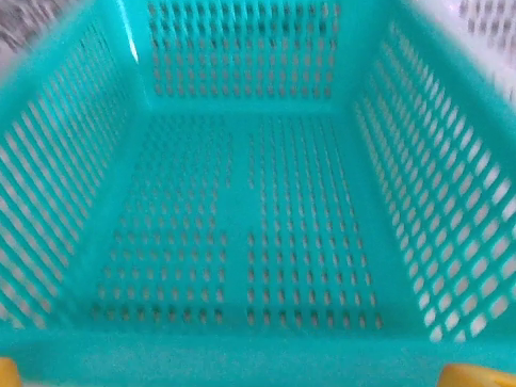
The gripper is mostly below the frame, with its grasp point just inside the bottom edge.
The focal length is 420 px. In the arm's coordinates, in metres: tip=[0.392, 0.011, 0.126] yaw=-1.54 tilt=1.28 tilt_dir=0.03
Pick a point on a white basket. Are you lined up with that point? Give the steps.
White basket: at (513, 27)
Going straight down, the gripper lands: below the picture
Offset right in the picture ≈ 0.246 m
Offset up in the picture ≈ 0.338 m
Picture right, in the arm's axes = (cos(yaw), sin(yaw)) = (cos(-1.54), sin(-1.54)) = (0.031, -1.000)
Picture up, in the arm's axes = (-sin(yaw), cos(yaw)) = (1.000, 0.031)
Move = offset right × picture right + offset up × picture up = 0.246 × (0.031, -1.000) + 0.338 × (1.000, 0.031) = (0.346, -0.236) m
Target = tip + move = (0.392, 0.011) + (0.346, -0.236) = (0.738, -0.225) m
Distance to move = √(0.346² + (-0.236)²) = 0.419 m
Lined up (within 0.02 m)? 0.419 ≥ 0.02, so no
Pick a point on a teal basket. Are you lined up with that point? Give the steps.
Teal basket: at (259, 190)
Going straight down, the gripper lands: below the picture
Offset right in the picture ≈ 0.024 m
Offset up in the picture ≈ 0.204 m
Picture right, in the arm's axes = (cos(yaw), sin(yaw)) = (cos(-1.54), sin(-1.54)) = (0.031, -1.000)
Picture up, in the arm's axes = (-sin(yaw), cos(yaw)) = (1.000, 0.031)
Move = offset right × picture right + offset up × picture up = 0.024 × (0.031, -1.000) + 0.204 × (1.000, 0.031) = (0.205, -0.018) m
Target = tip + move = (0.392, 0.011) + (0.205, -0.018) = (0.597, -0.007) m
Distance to move = √(0.205² + (-0.018)²) = 0.206 m
Lined up (within 0.02 m)? 0.206 ≥ 0.02, so no
